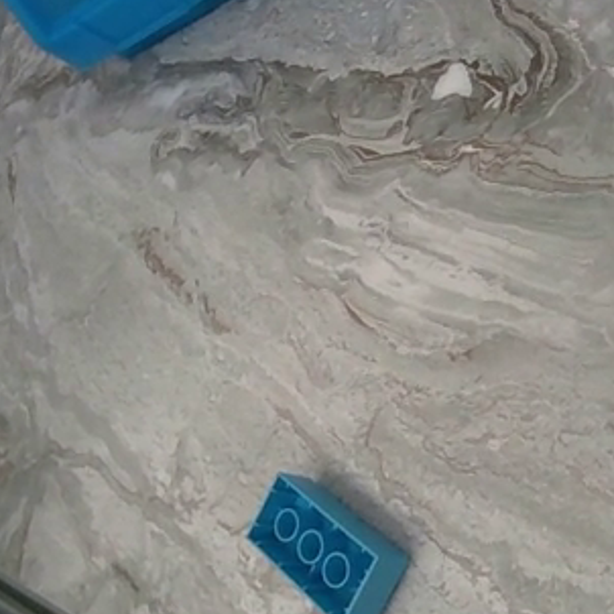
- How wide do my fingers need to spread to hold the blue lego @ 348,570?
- 1.4 inches
